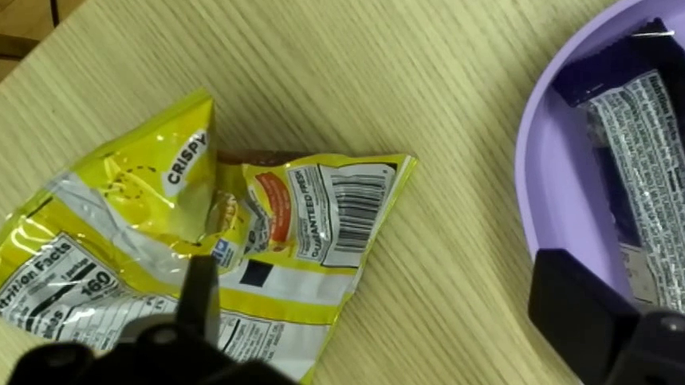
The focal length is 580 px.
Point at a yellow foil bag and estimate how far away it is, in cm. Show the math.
Position in the image: (163, 201)
Endpoints: (43, 188), (355, 287)
Span in pixels = √((355 - 43)² + (287 - 188)²) = 327 px
Physical span ≈ 12.4 cm
Depth = focal length · physical span / span in pixels = 580 · 12.4 / 327 = 22.0 cm
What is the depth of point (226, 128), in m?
0.261
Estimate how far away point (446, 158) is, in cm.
24.5
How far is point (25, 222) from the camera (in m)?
0.202
